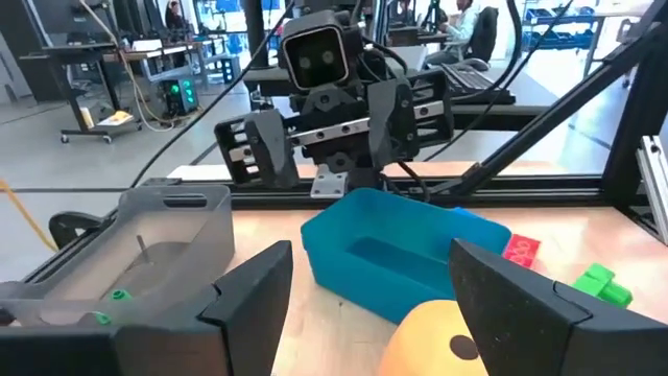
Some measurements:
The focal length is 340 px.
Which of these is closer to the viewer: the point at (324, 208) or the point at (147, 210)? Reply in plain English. Looks like the point at (147, 210).
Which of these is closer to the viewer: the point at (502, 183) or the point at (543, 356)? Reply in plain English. Looks like the point at (543, 356).
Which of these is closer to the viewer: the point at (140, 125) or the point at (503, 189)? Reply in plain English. Looks like the point at (503, 189).
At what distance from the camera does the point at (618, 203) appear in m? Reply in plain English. The camera is 0.479 meters from the point at (618, 203).
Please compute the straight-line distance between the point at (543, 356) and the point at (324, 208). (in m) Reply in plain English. That's roughly 0.455 meters.
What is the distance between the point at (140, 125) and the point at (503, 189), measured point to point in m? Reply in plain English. I get 4.478 meters.
